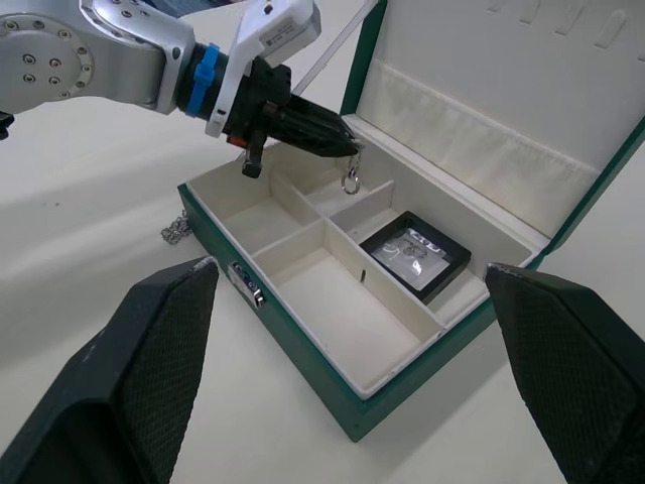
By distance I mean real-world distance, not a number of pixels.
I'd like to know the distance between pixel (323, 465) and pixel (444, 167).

Approx. 236 millimetres.

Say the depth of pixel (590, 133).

Approx. 240 millimetres.

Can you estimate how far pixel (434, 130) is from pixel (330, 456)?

Approx. 252 millimetres.

